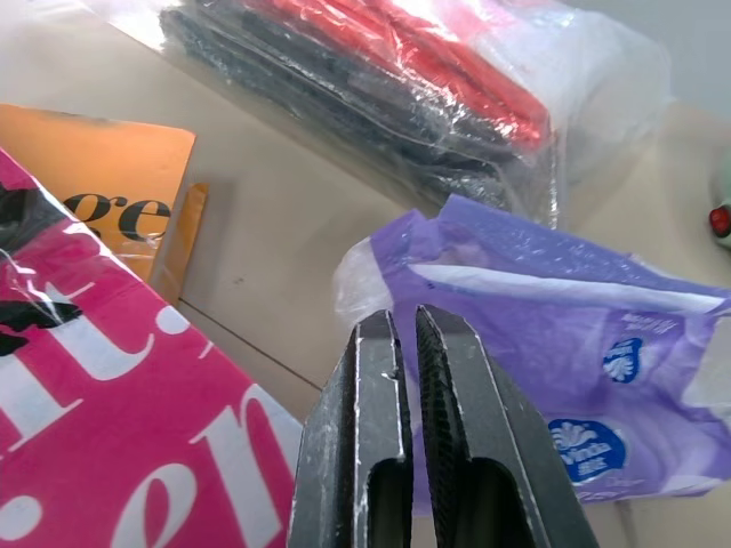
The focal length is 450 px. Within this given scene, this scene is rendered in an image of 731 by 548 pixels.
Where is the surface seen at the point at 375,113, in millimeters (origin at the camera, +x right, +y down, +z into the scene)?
(8, -81, 226)

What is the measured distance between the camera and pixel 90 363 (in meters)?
0.12

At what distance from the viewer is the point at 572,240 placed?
14.5cm

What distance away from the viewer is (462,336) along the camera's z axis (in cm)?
8.0

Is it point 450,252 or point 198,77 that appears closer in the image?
point 450,252

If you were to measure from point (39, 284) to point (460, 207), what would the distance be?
0.12 meters

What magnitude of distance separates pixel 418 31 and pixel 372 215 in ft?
0.29

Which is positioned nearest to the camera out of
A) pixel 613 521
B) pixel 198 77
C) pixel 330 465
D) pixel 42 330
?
pixel 330 465

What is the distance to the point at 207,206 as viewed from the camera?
0.20 meters

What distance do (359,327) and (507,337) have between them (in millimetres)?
72

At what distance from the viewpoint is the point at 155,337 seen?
0.400ft

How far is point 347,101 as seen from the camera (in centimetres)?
23.0

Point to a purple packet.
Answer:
(571, 307)

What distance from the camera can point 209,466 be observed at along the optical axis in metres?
0.11

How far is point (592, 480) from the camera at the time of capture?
0.438 ft

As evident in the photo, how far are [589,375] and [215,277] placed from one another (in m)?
0.14

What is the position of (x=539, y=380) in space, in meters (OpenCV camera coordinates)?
(0.057, 0.034, 0.142)

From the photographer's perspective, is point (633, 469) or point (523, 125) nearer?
point (633, 469)
